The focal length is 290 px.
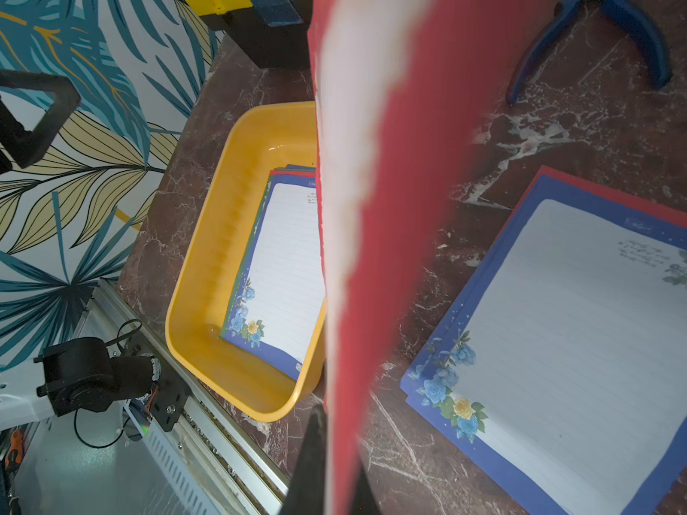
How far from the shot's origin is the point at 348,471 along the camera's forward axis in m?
0.068

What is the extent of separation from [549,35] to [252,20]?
1.212 ft

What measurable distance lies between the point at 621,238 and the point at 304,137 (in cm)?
37.6

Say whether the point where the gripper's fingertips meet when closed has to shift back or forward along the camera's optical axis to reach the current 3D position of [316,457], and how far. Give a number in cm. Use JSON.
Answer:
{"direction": "back", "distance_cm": 2.4}

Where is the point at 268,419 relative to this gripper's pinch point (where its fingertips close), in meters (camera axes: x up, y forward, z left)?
(-0.105, 0.198, 0.072)

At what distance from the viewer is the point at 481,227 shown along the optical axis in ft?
1.043

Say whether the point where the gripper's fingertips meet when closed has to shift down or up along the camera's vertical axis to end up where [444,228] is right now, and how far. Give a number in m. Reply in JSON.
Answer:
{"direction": "up", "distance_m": 0.081}

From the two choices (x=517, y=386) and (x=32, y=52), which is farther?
(x=32, y=52)

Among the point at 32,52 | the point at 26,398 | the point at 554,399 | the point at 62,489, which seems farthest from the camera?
the point at 62,489

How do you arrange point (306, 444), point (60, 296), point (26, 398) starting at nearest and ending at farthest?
point (306, 444) < point (26, 398) < point (60, 296)

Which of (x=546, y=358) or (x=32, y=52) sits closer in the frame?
(x=546, y=358)

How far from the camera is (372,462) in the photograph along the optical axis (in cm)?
31.3

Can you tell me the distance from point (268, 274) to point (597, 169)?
0.386m

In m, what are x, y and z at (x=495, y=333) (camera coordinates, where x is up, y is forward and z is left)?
(-0.068, 0.288, -0.144)

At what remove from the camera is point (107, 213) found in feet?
2.016

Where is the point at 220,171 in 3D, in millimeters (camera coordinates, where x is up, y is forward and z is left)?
(121, 422, 186)

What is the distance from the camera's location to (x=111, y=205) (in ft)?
2.019

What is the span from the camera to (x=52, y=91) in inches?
7.30

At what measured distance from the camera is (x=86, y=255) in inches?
23.95

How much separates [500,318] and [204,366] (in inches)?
13.71

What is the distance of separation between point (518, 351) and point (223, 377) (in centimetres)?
32.5

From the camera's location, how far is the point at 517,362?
27.7 cm

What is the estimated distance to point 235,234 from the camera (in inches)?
18.05

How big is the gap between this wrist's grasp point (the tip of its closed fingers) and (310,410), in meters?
0.291

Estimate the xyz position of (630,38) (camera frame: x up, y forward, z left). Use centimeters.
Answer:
(19.8, 29.7, -27.7)

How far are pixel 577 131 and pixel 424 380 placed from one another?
276mm
